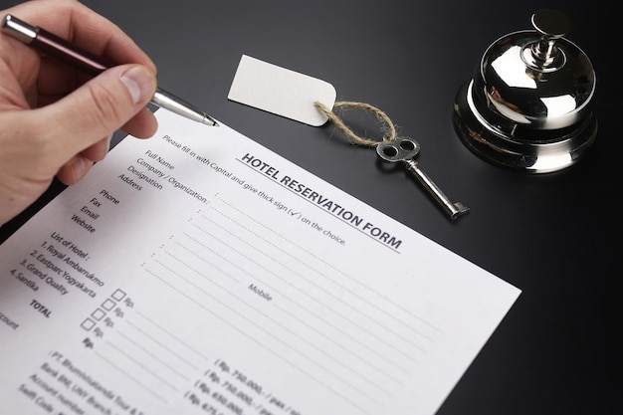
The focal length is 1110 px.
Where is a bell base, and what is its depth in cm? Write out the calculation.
Position in the image: (519, 146)
Edges: (454, 125), (583, 154)
Size in pixels = √((583 − 454)² + (154 − 125)²) = 132 px
Real size ≈ 7.1 cm
Depth = focal length × real size ÷ size in pixels = 1110 × 7.1 ÷ 132 = 59.7 cm
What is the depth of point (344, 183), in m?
0.595
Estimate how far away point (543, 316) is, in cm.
55.2
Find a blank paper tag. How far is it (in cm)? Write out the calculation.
Position in the image: (281, 91)
Edges: (234, 77), (332, 106)
Size in pixels = √((332 − 234)² + (106 − 77)²) = 102 px
Real size ≈ 5.8 cm
Depth = focal length × real size ÷ size in pixels = 1110 × 5.8 ÷ 102 = 63.1 cm
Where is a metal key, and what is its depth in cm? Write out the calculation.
Position in the image: (408, 159)
Edges: (385, 140), (460, 215)
Size in pixels = √((460 − 385)² + (215 − 140)²) = 106 px
Real size ≈ 5.7 cm
Depth = focal length × real size ÷ size in pixels = 1110 × 5.7 ÷ 106 = 59.7 cm
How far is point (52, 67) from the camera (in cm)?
59.6
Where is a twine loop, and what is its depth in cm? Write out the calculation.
Position in the image: (349, 131)
Edges: (313, 104), (395, 135)
Size in pixels = √((395 − 313)² + (135 − 104)²) = 88 px
Real size ≈ 4.8 cm
Depth = focal length × real size ÷ size in pixels = 1110 × 4.8 ÷ 88 = 60.5 cm
